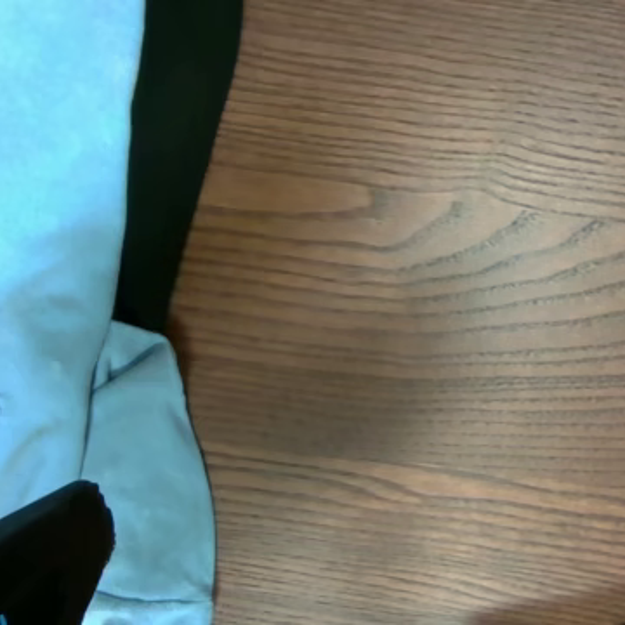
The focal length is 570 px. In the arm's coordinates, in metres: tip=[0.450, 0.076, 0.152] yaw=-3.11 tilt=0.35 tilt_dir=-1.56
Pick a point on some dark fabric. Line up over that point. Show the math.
Dark fabric: at (191, 26)
Where the gripper would land: (372, 352)
Error right in the picture ≈ -0.071 m
Error up in the picture ≈ 0.131 m
Picture right, in the arm's axes = (cos(yaw), sin(yaw)) = (cos(-3.11), sin(-3.11)) = (-1.000, -0.032)
Picture up, in the arm's axes = (-sin(yaw), cos(yaw)) = (0.032, -1.000)
Move = error right · picture right + error up · picture up = -0.071 · (-1.000, -0.032) + 0.131 · (0.032, -1.000) = (0.075, -0.129) m
Target = tip + move = (0.450, 0.076) + (0.075, -0.129) = (0.525, -0.053) m
Distance to move = √(0.075² + (-0.129)²) = 0.149 m
Lined up to begin with (within 0.02 m)? 0.149 ≥ 0.02, so no
